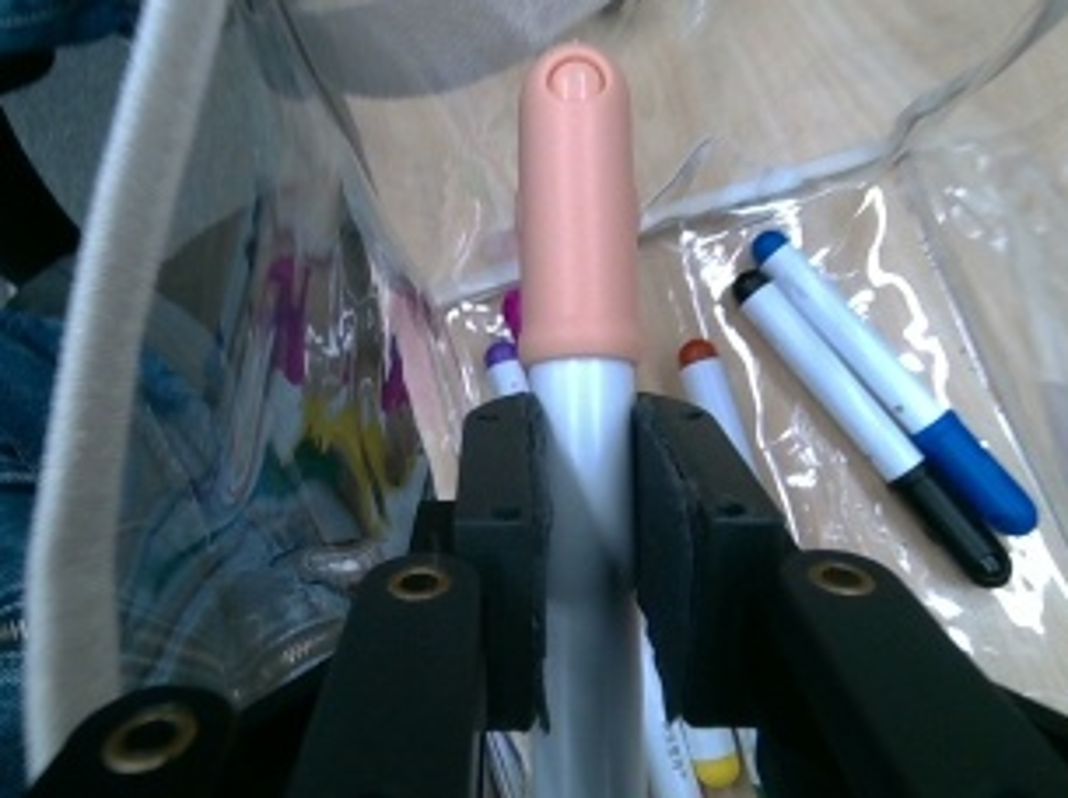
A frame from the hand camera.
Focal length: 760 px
<question>Between the peach cap and the blue marker, which is at greater depth?</question>
<answer>blue marker</answer>
<question>Between the peach cap @ (579,208) and the blue marker @ (961,460), how far is it in inches? A rough figure will do.</question>
<answer>8</answer>
